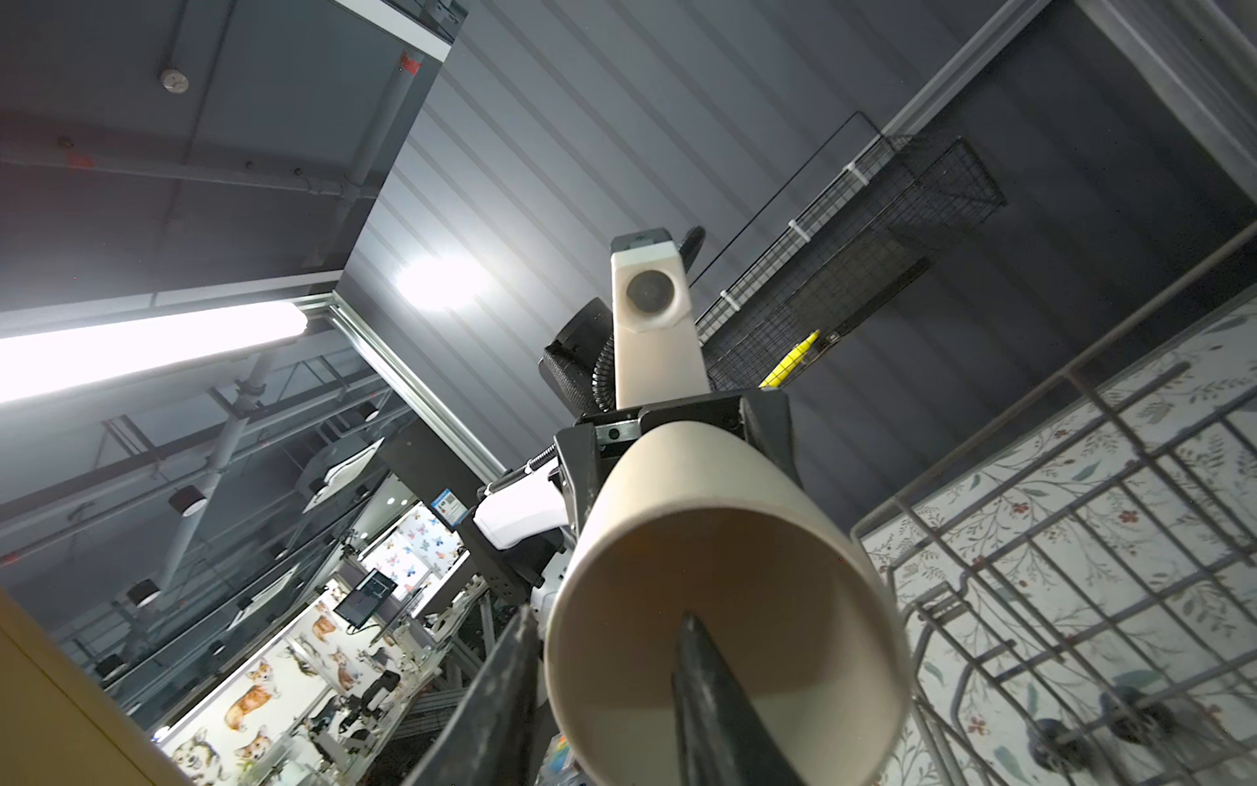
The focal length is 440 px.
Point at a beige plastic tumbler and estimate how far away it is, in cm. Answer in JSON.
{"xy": [700, 503], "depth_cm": 8.4}
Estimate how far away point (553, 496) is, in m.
0.410
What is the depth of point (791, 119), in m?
0.582
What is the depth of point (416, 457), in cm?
93.6
